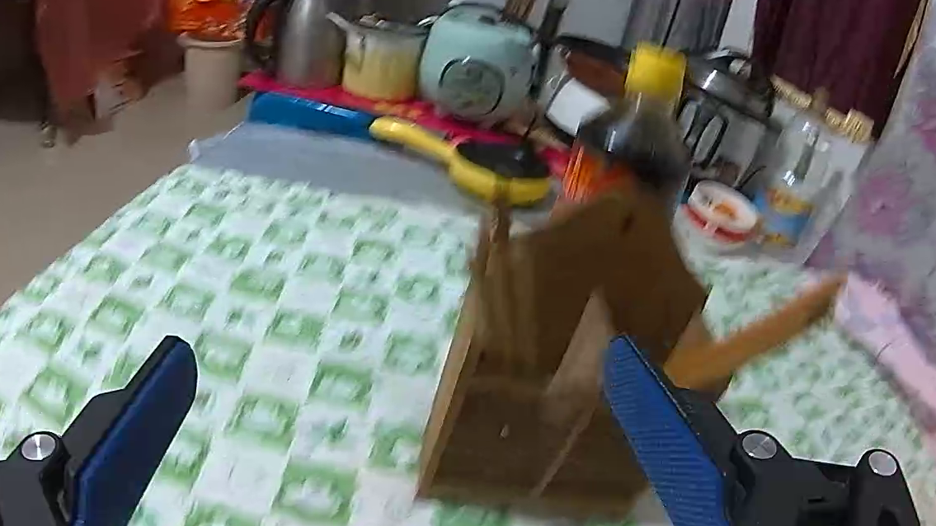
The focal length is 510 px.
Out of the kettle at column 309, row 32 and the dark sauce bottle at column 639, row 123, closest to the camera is the dark sauce bottle.
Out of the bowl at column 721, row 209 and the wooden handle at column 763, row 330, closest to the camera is the wooden handle.
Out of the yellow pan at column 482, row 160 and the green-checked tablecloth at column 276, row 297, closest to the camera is the green-checked tablecloth.
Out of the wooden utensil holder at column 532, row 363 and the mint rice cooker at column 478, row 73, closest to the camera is the wooden utensil holder.
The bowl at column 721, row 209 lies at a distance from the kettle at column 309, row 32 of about 82 cm.
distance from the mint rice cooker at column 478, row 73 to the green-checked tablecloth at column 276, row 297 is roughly 61 cm
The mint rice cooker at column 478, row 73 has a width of 21 cm.
